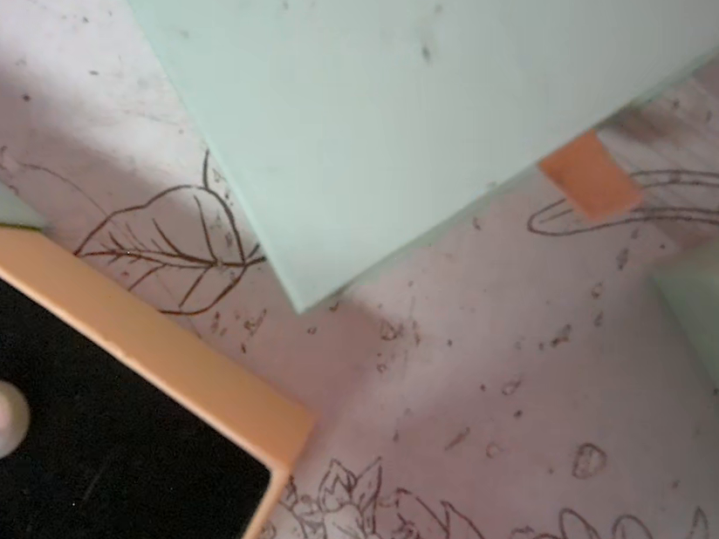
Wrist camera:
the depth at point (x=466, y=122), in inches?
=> 3.3
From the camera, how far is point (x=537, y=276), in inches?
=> 4.7
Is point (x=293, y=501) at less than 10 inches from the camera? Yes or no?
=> Yes.
